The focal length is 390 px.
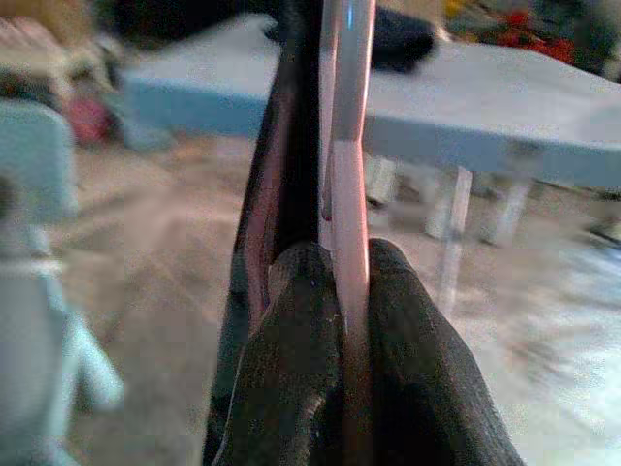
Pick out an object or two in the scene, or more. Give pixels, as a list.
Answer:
- pale hanger (348, 146)

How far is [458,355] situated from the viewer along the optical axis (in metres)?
0.060

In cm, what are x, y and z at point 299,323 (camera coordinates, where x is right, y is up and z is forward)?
(-0.2, -1.5, 6.3)

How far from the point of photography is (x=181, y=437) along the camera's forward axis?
817 millimetres

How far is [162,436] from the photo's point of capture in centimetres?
81.6

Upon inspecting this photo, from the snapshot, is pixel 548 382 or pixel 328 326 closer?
pixel 328 326

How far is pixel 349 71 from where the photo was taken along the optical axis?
0.251 feet

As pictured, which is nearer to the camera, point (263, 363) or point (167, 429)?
point (263, 363)

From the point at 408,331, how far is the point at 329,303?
0.55 inches

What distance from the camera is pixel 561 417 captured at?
3.114ft

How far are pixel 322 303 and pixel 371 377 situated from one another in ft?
0.048

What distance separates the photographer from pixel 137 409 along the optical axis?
844mm

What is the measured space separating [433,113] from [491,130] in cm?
5.5

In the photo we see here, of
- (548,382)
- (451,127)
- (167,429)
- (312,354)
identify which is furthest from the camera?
(548,382)

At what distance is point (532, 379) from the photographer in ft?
3.386

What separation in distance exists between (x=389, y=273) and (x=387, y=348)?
1.5cm

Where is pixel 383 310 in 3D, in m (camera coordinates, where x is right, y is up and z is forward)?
(0.012, -0.014, 0.066)

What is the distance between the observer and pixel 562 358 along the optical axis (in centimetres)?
110.6
